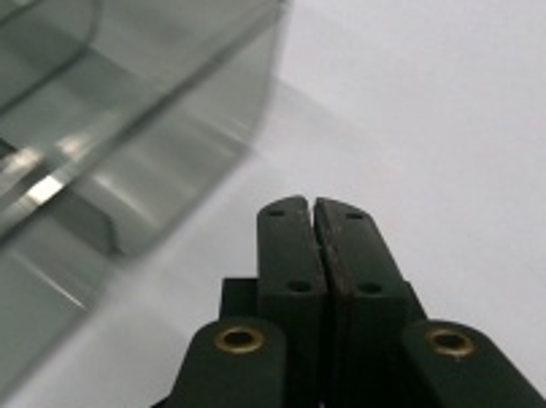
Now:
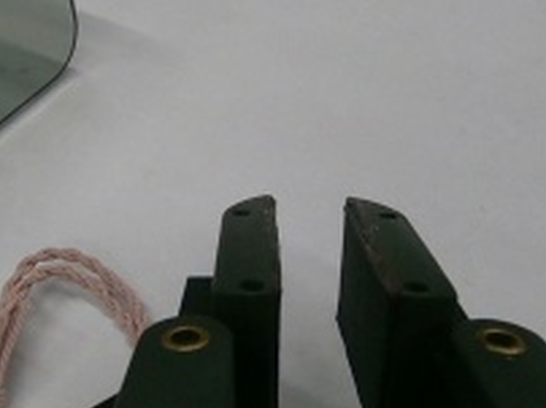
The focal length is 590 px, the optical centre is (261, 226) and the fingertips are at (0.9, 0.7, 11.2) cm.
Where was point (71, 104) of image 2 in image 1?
[249, 197]
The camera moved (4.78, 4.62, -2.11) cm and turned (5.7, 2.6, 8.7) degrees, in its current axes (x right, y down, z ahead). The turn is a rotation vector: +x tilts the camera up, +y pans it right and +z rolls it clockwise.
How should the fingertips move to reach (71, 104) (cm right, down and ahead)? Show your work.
In image 1: (249, 197)
Lens distortion: small
With the camera's turn undone = (249, 197) rotated by (-5.7, -2.6, -8.7) degrees = (222, 260)
Shift in y = 260 - 104 = 156 px
Pixels from centre = 260 - 226 = 34 px
Depth = (focal length × move down - pixels from centre × move ahead) / shift = (590 × 4.62 - 34 × (-2.11)) / 156 = (2725.8 - (-71.74)) / 156 = 2797.54 / 156 = 17.9 cm
Right of the camera = (x - centre x) × depth / focal length = (71 - 261) × 17.9 / 590 = -5.8 cm
Down from the camera = (y - centre y) × depth / focal length = (104 - 226) × 17.9 / 590 = -3.7 cm
From the fingertips = (right, down, depth) - fingertips = (-5.8, -3.7, 17.9) - (0.9, 0.7, 11.2) = (-6.7, -4.4, 6.7) cm
Would the fingertips close on that exact spot? no
